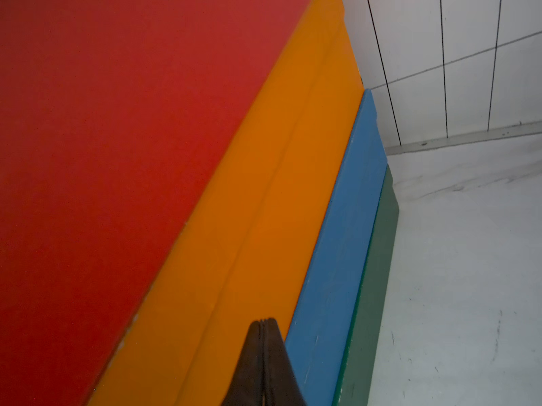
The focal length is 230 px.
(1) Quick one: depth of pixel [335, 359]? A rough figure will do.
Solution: 0.23 m
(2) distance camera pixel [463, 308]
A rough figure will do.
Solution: 0.31 m
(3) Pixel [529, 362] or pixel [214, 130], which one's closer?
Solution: Pixel [214, 130]
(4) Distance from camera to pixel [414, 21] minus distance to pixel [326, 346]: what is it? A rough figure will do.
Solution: 0.12 m
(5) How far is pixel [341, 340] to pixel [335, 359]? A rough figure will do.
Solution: 0.02 m
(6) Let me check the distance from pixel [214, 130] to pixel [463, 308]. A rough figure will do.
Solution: 0.38 m
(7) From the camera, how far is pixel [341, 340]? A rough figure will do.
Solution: 0.24 m
